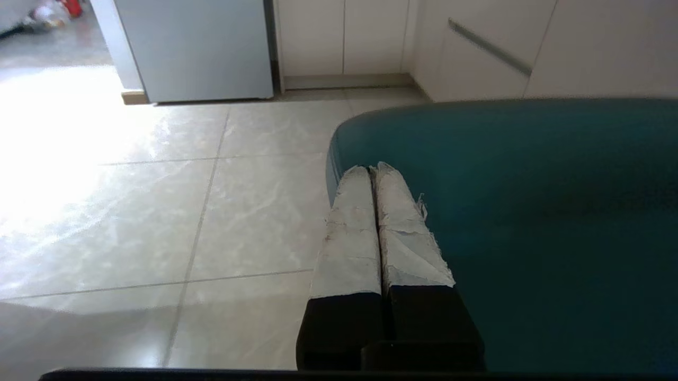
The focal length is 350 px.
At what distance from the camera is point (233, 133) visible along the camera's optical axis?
1.488m

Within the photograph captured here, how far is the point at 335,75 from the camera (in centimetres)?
181.0

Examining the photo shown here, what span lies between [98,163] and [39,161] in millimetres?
217

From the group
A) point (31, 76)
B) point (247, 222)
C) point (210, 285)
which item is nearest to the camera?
point (210, 285)

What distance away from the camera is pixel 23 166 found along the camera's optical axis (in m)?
1.253

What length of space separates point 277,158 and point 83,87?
132.0 cm

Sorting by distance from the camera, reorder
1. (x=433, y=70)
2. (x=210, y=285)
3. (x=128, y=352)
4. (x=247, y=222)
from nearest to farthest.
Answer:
(x=128, y=352), (x=210, y=285), (x=247, y=222), (x=433, y=70)

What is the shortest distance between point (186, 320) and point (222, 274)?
14.2 cm

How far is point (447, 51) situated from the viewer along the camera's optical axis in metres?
1.376

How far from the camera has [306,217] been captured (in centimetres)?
109.0

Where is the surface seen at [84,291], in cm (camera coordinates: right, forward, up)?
(-64.0, 84.9, -24.2)

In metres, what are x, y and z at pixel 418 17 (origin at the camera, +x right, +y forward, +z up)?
(0.371, 1.644, 0.852)

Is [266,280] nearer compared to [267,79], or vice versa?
[266,280]

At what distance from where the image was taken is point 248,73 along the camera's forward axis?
1648 millimetres

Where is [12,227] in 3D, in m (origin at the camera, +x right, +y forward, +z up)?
(-0.977, 1.014, -0.096)

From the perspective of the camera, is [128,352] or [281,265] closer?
[128,352]

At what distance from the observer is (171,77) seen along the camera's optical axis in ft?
5.283

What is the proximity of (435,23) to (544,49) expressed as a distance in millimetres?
717

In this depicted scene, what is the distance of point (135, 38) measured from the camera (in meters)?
1.494

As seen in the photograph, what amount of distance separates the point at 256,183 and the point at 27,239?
26.29 inches

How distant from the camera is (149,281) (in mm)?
880

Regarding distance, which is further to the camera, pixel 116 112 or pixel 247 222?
pixel 116 112

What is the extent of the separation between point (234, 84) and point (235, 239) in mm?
966
